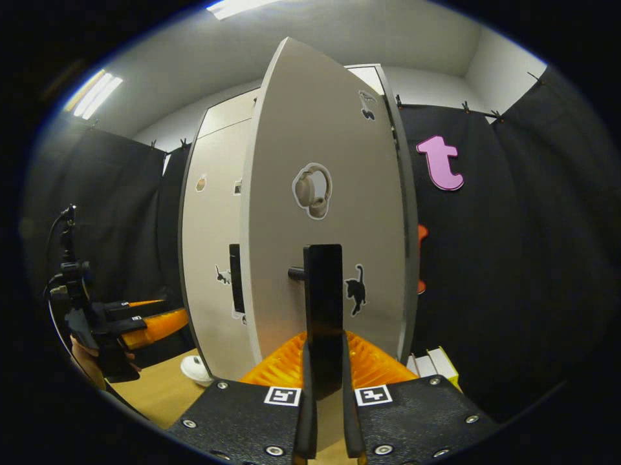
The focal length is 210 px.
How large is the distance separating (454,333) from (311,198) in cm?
85.2

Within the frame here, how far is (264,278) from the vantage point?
0.147m

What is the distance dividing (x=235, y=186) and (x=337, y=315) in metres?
0.336

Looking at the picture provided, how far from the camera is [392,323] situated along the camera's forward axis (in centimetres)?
26.5

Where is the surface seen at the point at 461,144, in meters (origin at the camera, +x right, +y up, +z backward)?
(0.661, 0.454, -0.657)

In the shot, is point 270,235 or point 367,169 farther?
point 367,169

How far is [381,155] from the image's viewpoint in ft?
0.920

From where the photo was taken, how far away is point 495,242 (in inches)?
22.17

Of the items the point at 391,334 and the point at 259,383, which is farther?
the point at 391,334

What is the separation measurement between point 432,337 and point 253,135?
0.907 m

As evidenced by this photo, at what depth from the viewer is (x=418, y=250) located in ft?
0.952

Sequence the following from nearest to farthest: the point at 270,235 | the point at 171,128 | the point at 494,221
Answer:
the point at 270,235 → the point at 494,221 → the point at 171,128

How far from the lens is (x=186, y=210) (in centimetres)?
40.6

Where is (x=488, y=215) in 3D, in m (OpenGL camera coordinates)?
(0.699, 0.084, -0.588)

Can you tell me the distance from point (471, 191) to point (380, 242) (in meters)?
0.705

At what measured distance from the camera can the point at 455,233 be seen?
650 millimetres

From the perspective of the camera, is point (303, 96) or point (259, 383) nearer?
point (259, 383)

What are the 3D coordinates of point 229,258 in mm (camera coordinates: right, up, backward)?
(-153, -55, -364)

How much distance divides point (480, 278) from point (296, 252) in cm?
79.8

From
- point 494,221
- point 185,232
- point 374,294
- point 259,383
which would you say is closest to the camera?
point 259,383

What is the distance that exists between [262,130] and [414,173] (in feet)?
2.497

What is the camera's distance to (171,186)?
946 mm

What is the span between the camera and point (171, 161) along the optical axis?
1002 mm
